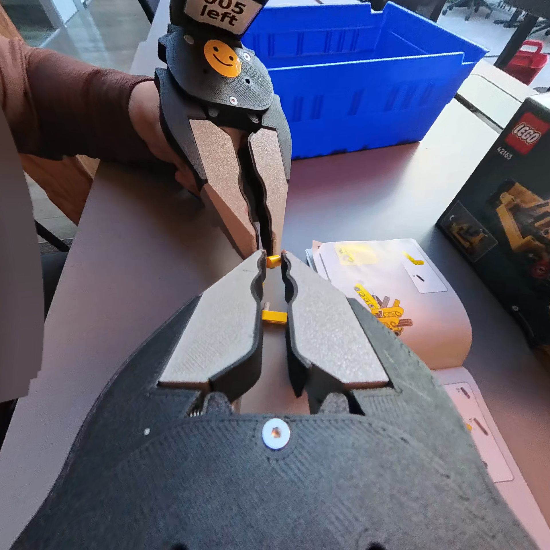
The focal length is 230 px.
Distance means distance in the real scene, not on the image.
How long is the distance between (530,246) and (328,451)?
0.224m

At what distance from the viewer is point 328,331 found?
0.262 feet

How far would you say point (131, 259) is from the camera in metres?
0.223

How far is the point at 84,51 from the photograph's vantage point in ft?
8.351

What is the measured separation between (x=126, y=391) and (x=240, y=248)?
0.353ft

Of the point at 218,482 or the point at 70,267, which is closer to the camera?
the point at 218,482

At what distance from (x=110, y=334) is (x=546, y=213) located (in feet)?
1.083

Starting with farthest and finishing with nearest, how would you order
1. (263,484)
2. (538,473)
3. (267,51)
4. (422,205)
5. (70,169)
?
(70,169), (267,51), (422,205), (538,473), (263,484)

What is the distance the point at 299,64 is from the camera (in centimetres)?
37.5

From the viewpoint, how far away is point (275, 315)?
188mm

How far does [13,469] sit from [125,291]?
4.92 inches

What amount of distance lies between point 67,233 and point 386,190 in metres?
1.498

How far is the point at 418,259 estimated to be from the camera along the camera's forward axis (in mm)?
195

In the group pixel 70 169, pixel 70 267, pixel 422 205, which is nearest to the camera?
pixel 70 267

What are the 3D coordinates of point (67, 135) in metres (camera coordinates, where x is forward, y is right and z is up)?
(0.268, -0.241, 0.162)

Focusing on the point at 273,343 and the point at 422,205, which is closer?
the point at 273,343

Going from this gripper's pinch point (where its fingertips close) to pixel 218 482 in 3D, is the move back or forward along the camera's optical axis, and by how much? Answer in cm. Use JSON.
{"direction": "back", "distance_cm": 11.0}

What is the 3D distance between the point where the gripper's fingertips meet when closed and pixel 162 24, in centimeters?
89.3

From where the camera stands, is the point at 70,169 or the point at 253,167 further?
the point at 70,169

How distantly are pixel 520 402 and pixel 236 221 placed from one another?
23.7cm

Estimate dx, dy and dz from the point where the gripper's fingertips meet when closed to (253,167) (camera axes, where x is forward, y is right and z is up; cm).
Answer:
(0.9, -1.5, 6.1)

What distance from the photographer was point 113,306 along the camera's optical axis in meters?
0.197

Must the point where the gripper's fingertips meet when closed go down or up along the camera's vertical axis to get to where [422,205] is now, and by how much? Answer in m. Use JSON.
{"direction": "up", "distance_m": 0.067}

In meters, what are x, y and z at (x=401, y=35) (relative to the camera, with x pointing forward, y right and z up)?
(0.336, 0.184, 0.348)

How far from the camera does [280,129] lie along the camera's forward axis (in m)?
0.176

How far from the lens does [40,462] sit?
0.142 metres

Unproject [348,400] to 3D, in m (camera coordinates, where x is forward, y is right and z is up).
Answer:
(0.062, 0.020, -0.034)
